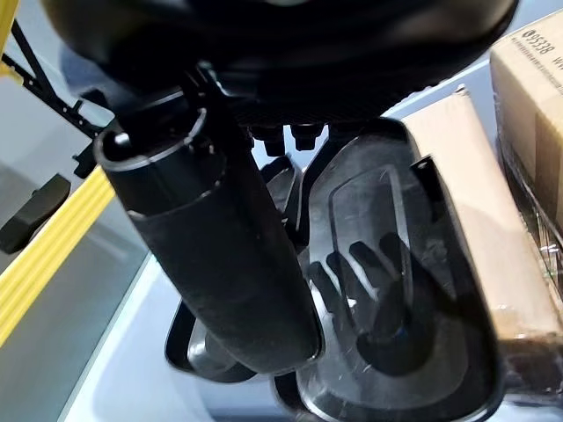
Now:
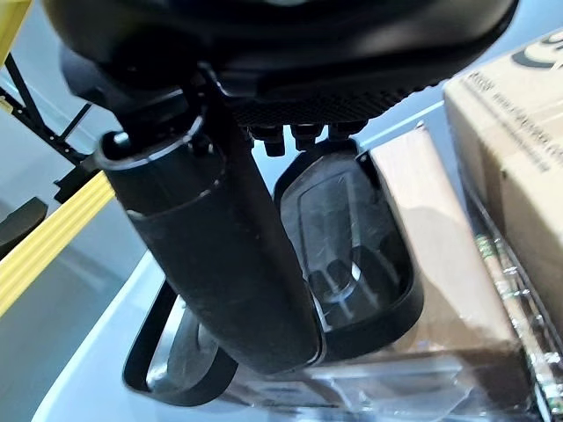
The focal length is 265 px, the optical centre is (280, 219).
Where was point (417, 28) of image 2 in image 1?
on the gripper
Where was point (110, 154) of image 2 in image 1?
on the gripper
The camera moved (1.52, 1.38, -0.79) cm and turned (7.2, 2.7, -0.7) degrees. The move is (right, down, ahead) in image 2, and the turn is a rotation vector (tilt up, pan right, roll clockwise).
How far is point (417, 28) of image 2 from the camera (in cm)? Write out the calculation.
Match in image 1: it moves with the camera, so can't triangulate
Depth by eye ≈ 4.5 cm
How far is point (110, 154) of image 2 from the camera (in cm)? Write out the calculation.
Match in image 1: it moves with the camera, so can't triangulate
Depth by eye ≈ 5.5 cm
